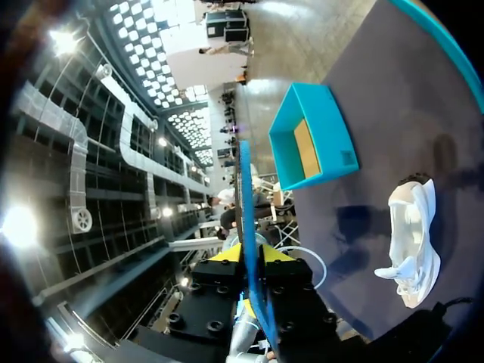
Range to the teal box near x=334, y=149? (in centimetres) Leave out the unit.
37.9
